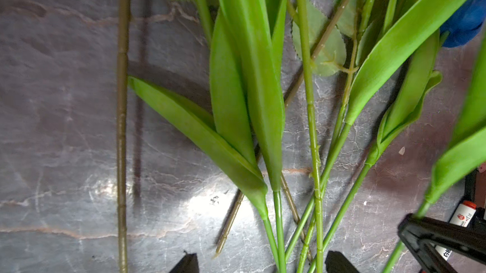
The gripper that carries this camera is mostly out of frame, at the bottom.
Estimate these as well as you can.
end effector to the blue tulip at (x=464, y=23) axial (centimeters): 10.8
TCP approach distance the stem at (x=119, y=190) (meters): 0.027
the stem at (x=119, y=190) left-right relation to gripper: left
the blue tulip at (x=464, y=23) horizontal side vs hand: right
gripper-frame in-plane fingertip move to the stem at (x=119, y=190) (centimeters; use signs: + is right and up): -8.3, 2.1
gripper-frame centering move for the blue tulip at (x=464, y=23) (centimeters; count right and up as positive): 15.3, 10.7
